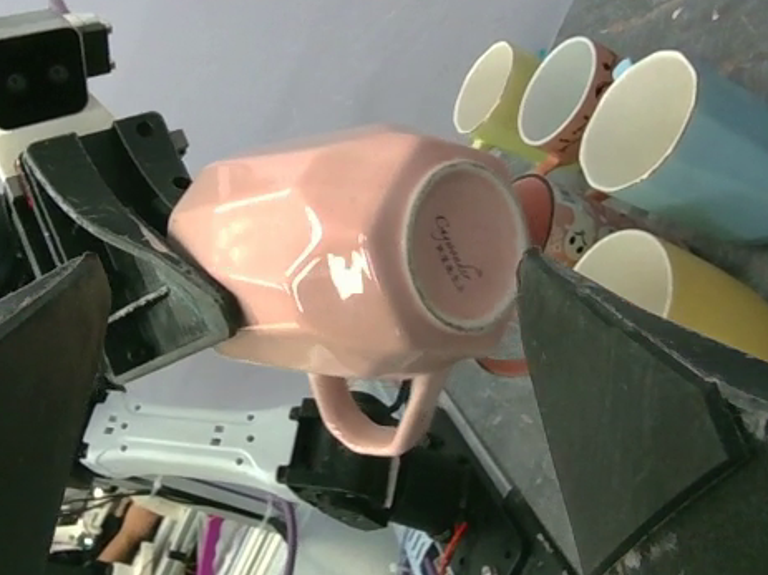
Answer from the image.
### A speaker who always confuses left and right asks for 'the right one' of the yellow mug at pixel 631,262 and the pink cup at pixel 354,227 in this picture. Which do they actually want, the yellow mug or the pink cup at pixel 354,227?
The pink cup.

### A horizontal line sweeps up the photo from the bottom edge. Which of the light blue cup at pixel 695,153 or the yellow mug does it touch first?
The yellow mug.

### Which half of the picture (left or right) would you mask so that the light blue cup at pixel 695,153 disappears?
Right.

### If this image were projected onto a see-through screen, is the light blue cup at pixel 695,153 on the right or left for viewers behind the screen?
Left.

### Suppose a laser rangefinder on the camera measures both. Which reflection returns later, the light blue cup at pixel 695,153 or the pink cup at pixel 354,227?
The light blue cup.

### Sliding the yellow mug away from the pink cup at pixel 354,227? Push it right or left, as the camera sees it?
Right.

